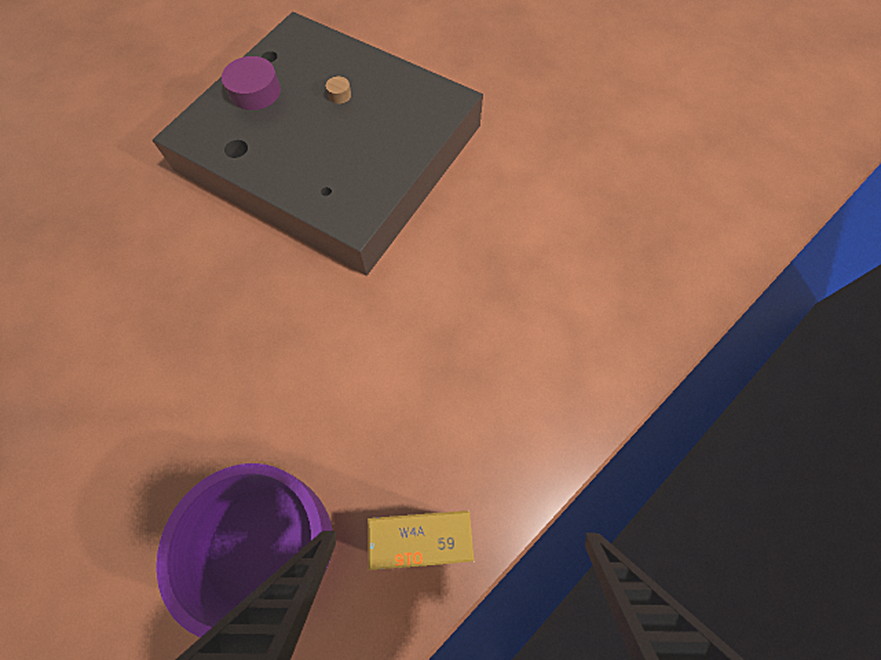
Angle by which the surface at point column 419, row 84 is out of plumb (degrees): 90
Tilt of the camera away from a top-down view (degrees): 23
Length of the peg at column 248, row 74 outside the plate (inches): 0.5
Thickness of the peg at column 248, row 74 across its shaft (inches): 1.3
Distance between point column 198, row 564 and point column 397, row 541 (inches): 4.3
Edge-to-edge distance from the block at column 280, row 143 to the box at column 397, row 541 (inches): 5.5
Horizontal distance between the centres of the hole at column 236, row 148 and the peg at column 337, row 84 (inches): 2.9
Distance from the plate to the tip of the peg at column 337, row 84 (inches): 0.3
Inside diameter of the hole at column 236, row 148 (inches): 0.6
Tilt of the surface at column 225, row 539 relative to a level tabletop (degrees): 0
